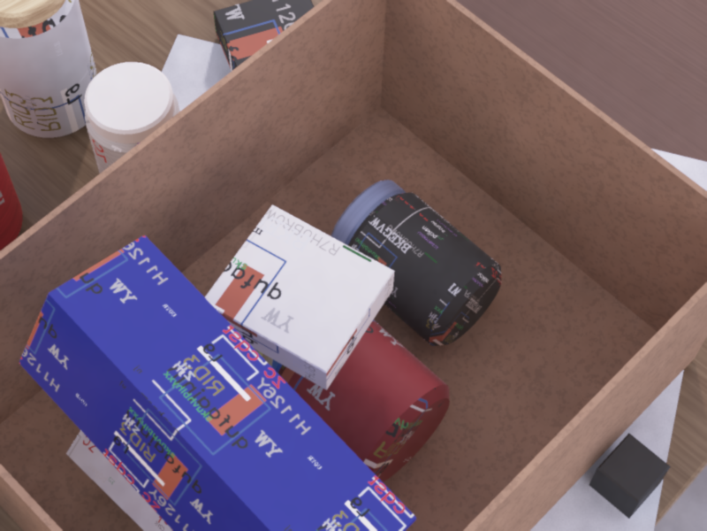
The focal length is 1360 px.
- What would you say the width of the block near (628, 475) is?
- 3.4 cm
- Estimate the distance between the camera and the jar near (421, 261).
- 88.2 cm
